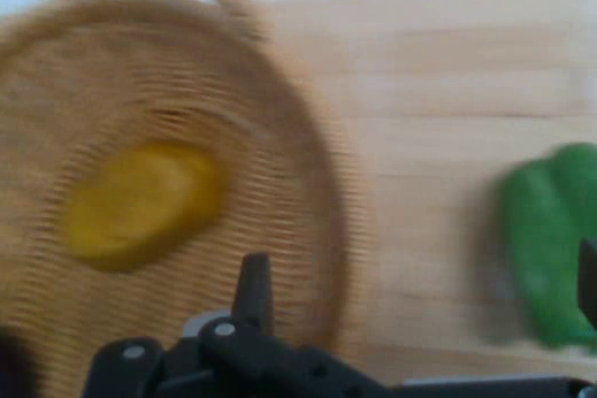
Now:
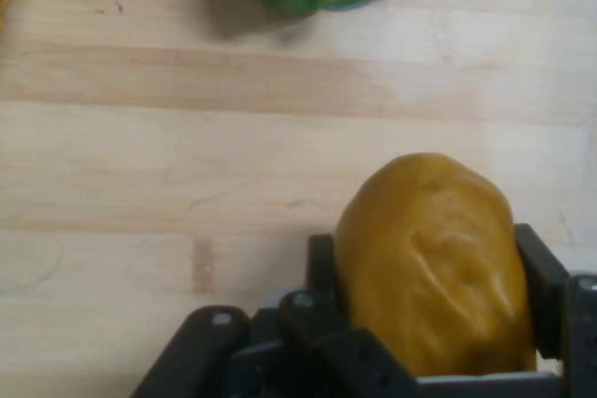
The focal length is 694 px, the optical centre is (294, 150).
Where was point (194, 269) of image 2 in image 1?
out of view
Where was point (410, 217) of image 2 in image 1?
out of view
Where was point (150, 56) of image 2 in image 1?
[446, 358]
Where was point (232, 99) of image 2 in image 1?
hidden
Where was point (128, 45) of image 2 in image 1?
[429, 348]
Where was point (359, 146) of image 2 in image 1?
out of view
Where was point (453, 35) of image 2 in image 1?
out of view
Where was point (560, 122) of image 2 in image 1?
out of view
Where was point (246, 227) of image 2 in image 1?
out of view
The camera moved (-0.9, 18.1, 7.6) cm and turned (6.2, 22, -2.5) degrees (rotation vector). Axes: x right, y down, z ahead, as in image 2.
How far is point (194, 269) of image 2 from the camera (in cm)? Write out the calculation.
Match in image 1: out of view, so can't triangulate
Estimated depth ≈ 25.0 cm
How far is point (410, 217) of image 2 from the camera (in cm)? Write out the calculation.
Match in image 1: out of view, so can't triangulate
Estimated depth ≈ 16.0 cm
